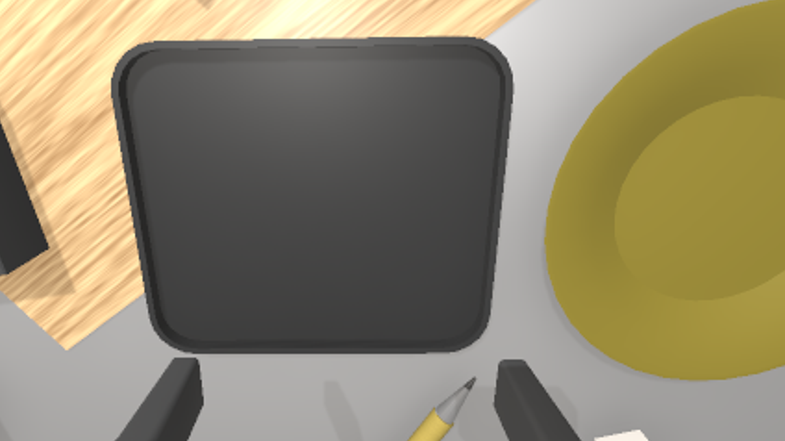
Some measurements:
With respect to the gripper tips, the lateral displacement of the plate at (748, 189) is 8.1 inches right.
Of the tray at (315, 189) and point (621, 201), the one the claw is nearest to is the tray at (315, 189).
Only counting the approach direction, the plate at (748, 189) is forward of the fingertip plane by 4.0 inches.
